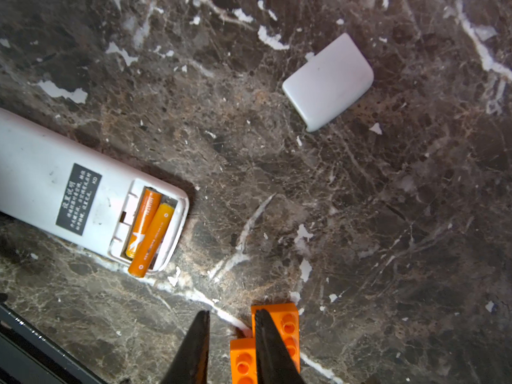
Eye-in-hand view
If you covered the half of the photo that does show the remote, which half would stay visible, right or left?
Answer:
right
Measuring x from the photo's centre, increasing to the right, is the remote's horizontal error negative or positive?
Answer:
negative
